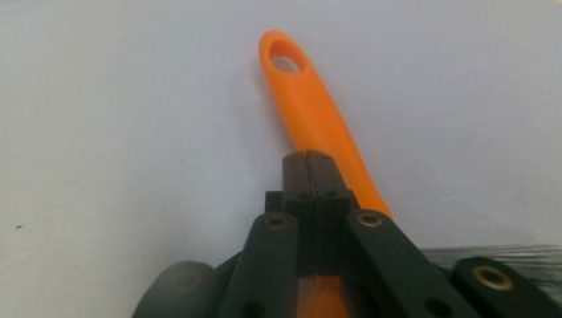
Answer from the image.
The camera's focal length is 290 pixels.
distance from camera to point (337,188)?
(A) 79 millimetres
(B) 460 millimetres
(C) 255 millimetres
(D) 142 millimetres
(A) 79 millimetres
Quick one: the orange handle at (312,113) or point (341,237), which is farther out from the camera?
(A) the orange handle at (312,113)
(B) point (341,237)
(A) the orange handle at (312,113)
If I drew a straight line from point (341,237) to the orange handle at (312,113), how long would it be?
(A) 53 millimetres
(B) 13 millimetres
(C) 21 millimetres
(D) 33 millimetres
(A) 53 millimetres
Which sits closer to the camera, point (115,217) or point (440,300), in this frame?
(A) point (440,300)
(B) point (115,217)
(A) point (440,300)
I'd like the distance from the camera to point (122,187).
(A) 114 millimetres
(B) 167 millimetres
(A) 114 millimetres
I'd like to know which is nearer the camera: point (163,200) or point (115,69).
(A) point (115,69)
(B) point (163,200)
(B) point (163,200)
